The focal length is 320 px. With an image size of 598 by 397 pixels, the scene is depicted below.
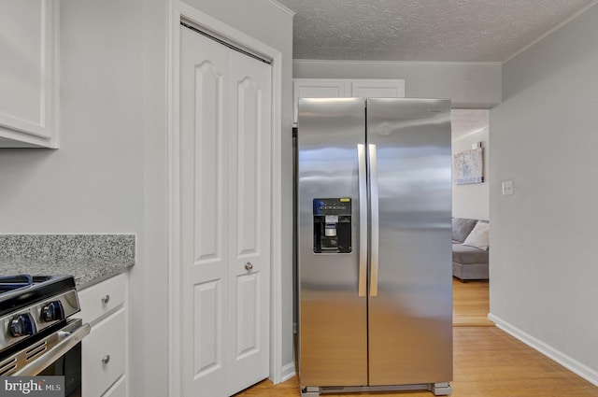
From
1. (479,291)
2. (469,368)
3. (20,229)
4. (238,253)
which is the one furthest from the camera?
(479,291)

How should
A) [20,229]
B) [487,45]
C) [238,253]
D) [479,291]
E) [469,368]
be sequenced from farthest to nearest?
[479,291] > [487,45] > [469,368] > [238,253] > [20,229]

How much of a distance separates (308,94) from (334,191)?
1059 millimetres

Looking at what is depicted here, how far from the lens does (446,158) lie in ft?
6.44

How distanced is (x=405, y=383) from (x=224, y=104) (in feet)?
6.63

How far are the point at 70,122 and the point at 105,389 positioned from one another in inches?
45.6

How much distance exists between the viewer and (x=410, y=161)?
6.42ft

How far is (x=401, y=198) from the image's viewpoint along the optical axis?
195 centimetres

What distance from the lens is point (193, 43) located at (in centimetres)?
172

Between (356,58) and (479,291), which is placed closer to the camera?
(356,58)

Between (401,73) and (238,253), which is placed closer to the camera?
(238,253)

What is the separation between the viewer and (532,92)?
275 centimetres

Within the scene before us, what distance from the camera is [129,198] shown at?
1.49m

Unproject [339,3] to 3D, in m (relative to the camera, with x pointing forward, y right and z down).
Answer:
(2.16, 0.27, -1.32)

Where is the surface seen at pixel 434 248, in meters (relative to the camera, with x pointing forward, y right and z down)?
(1.97, 0.83, 0.31)

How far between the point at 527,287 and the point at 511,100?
1.71m

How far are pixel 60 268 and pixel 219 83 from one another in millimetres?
1206

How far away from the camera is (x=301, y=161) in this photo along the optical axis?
1944 millimetres

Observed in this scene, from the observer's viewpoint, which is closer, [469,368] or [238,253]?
[238,253]

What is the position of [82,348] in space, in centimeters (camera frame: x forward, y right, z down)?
(116, -79, 55)

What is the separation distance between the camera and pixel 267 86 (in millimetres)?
2107

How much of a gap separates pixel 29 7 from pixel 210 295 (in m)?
1.53

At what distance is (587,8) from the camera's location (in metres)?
2.21
